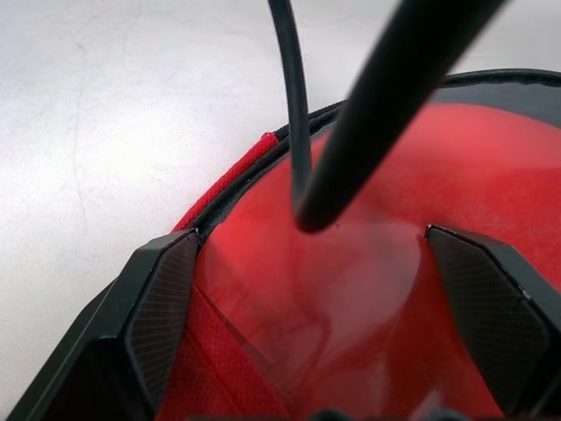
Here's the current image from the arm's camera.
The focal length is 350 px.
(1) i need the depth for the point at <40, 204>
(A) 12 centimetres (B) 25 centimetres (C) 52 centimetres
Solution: (A) 12 centimetres
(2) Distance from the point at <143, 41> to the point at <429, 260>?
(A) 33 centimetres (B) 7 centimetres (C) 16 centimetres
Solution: (C) 16 centimetres
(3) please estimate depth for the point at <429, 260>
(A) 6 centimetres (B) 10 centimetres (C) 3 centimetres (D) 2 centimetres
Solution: (B) 10 centimetres
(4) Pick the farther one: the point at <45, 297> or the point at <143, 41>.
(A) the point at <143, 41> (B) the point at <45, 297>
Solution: (A) the point at <143, 41>
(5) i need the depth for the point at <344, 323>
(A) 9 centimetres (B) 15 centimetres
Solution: (A) 9 centimetres
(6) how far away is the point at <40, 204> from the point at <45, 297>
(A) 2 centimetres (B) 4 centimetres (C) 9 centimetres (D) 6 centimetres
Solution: (B) 4 centimetres
